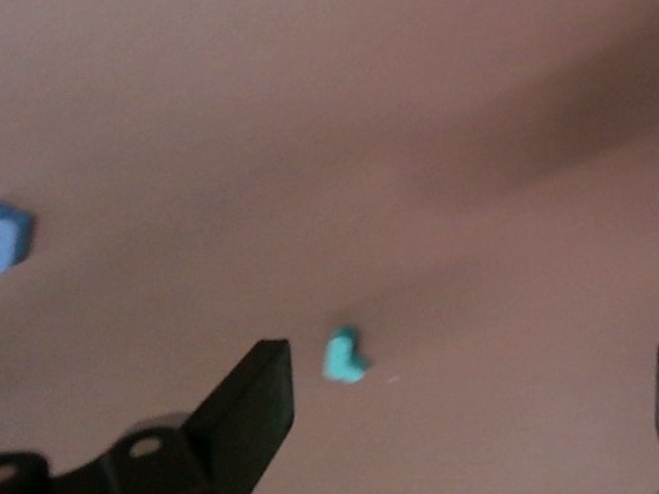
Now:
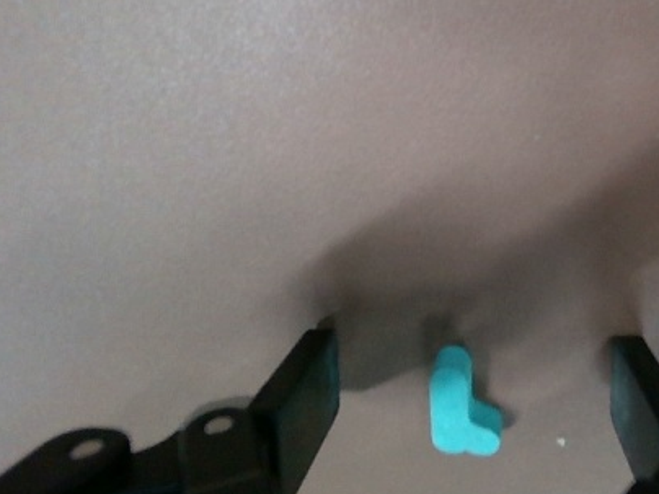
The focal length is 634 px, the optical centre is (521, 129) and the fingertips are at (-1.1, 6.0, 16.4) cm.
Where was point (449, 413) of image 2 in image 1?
[336, 359]
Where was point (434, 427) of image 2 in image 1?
[324, 366]
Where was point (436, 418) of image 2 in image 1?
[329, 361]
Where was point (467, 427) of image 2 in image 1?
[344, 367]
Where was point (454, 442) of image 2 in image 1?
[334, 374]
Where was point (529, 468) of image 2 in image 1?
[376, 391]
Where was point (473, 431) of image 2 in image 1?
[348, 368]
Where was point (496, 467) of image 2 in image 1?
[357, 389]
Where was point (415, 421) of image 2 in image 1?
[312, 361]
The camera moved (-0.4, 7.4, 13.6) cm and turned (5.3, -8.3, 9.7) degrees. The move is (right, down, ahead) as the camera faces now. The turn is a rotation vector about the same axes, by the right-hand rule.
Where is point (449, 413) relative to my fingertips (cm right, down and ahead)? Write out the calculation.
Match in image 1: (336, 359)
Lens distortion: small, but the point shifts too little to triangulate reliably
Depth by eye ≈ 14.3 cm
Right of the camera = (x − centre x) × depth / focal length = (449 − 521) × 14.3 / 634 = -1.6 cm
Down from the camera = (y − centre y) × depth / focal length = (413 − 129) × 14.3 / 634 = 6.4 cm
From the fingertips = (right, down, depth) − fingertips = (-1.6, 6.4, 14.3) − (-1.1, 6.0, 16.4) = (-0.5, 0.4, -2.1) cm
Between the fingers? yes
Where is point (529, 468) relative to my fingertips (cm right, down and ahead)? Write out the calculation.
Match in image 1: (376, 391)
Lens distortion: small, but the point shifts too little to triangulate reliably
Depth by eye ≈ 16.1 cm
Right of the camera = (x − centre x) × depth / focal length = (529 − 521) × 16.1 / 634 = 0.2 cm
Down from the camera = (y − centre y) × depth / focal length = (468 − 129) × 16.1 / 634 = 8.6 cm
From the fingertips = (right, down, depth) − fingertips = (0.2, 8.6, 16.1) − (-1.1, 6.0, 16.4) = (1.3, 2.6, -0.3) cm
Between the fingers? no
